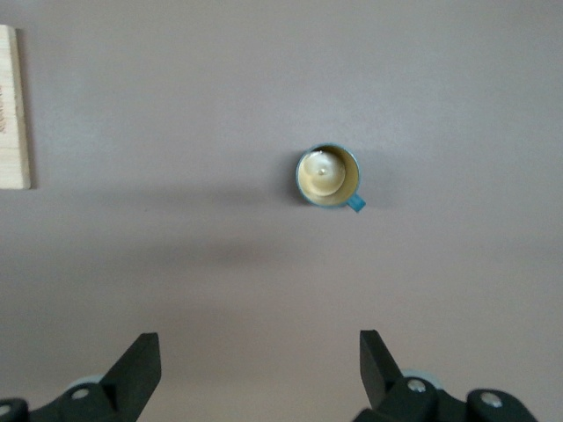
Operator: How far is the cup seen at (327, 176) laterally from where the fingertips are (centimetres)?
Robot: Right by 8.3 cm
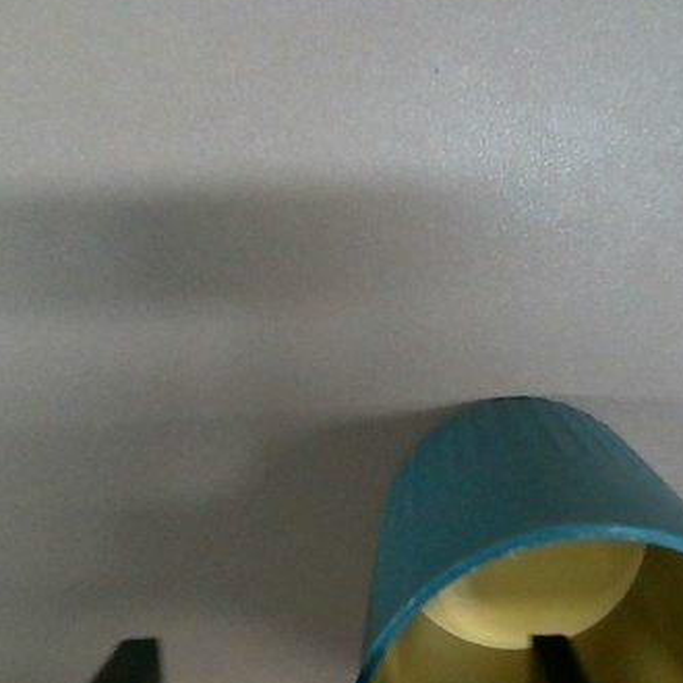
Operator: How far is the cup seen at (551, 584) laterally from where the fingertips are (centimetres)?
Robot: Right by 5.4 cm
